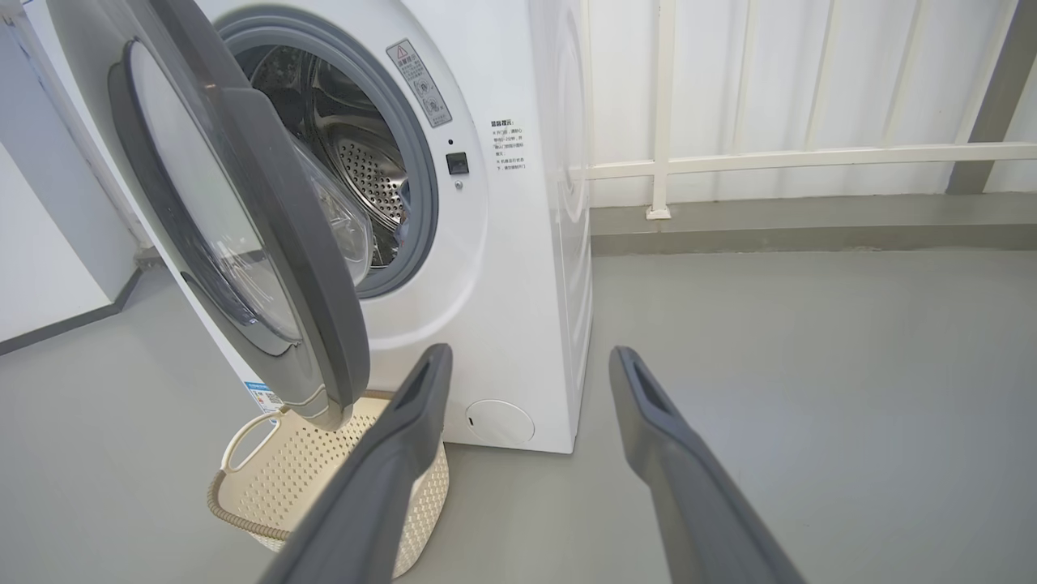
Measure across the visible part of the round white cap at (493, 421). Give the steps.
Physical size ≈ 10.0 cm
Edge pixels: (467, 418), (534, 428)
Size in the image = sqrt((534 - 467)^2 + (428 - 418)^2) = 68 px
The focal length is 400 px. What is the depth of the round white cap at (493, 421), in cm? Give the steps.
Distance = focal length * physical size / size in the image = 400 * 10.0 / 68 = 58.8 cm
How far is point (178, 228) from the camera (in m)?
0.483
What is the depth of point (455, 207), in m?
0.434
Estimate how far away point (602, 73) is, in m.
0.987
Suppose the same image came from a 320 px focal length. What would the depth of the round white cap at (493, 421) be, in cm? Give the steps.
Distance = focal length * physical size / size in the image = 320 * 10.0 / 68 = 47.1 cm
